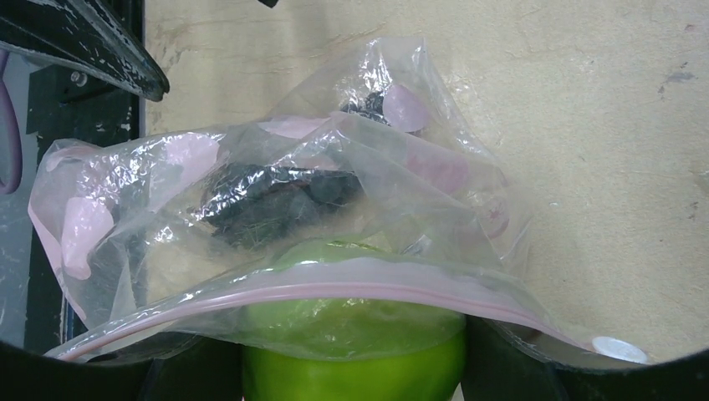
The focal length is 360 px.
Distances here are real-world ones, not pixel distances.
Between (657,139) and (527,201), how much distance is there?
7.2cm

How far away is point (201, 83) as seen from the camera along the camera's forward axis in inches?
11.73

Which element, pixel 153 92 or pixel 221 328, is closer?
pixel 221 328

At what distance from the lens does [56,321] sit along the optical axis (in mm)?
297

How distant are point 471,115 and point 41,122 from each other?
15.54 inches

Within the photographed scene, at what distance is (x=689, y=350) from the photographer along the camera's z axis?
0.17m

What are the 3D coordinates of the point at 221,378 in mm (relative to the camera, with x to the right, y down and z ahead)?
(-38, 47, 98)

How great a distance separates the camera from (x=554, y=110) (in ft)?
0.68

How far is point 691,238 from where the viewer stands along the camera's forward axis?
7.01 inches

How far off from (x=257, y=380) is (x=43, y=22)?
0.444 ft

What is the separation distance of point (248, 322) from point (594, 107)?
0.21m

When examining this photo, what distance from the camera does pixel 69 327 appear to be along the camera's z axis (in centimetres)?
29.2

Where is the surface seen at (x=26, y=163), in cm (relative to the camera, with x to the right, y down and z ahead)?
(-32.0, -4.0, 34.3)

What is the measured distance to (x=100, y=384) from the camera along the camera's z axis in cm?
5.5

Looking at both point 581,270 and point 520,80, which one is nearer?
point 581,270

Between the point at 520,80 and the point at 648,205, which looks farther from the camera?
the point at 520,80

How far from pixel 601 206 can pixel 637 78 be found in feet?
0.24

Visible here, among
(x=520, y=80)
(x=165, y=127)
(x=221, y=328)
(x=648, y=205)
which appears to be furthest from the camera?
(x=165, y=127)

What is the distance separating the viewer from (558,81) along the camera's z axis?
0.21 metres

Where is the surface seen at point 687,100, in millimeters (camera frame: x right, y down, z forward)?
(171, -55, 188)

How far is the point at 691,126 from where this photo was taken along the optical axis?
18.5 centimetres

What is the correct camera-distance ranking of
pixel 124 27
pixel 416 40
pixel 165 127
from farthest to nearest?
pixel 165 127, pixel 416 40, pixel 124 27

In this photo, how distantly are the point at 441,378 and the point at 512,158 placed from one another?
5.77 inches
